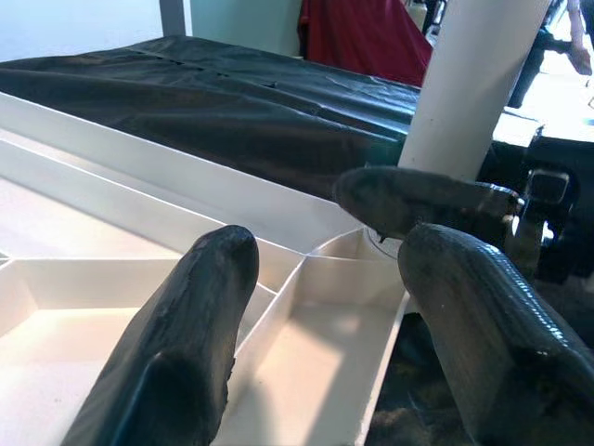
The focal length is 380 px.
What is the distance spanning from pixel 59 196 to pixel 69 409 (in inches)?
5.69

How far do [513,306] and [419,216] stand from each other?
0.272 feet

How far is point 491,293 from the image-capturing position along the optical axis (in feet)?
0.21

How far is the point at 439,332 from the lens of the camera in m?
0.08

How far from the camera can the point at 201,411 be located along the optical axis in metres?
0.06

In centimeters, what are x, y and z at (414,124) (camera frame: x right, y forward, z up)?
(4.8, 15.8, 4.2)

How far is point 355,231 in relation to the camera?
19.1cm

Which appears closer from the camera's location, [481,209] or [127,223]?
[481,209]

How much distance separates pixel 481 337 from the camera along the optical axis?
0.214 feet

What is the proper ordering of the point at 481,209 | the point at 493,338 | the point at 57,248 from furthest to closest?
the point at 57,248 → the point at 481,209 → the point at 493,338

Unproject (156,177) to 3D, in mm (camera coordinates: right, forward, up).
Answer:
(-95, 249, 31)

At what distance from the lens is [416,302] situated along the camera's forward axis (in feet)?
0.31

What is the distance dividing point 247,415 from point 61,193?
18.2 cm

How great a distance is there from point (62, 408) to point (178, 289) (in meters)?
0.11

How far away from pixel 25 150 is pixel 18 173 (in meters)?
0.02

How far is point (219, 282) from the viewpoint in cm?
7.4

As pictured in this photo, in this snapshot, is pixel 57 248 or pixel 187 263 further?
pixel 57 248

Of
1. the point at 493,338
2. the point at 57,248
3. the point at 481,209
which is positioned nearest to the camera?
the point at 493,338

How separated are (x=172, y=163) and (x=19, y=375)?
0.14 m

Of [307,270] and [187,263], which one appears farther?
[307,270]

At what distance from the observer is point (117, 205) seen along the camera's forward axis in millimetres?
211

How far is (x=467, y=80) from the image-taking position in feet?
0.46

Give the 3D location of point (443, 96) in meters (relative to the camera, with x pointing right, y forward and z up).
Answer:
(0.055, 0.145, 0.050)
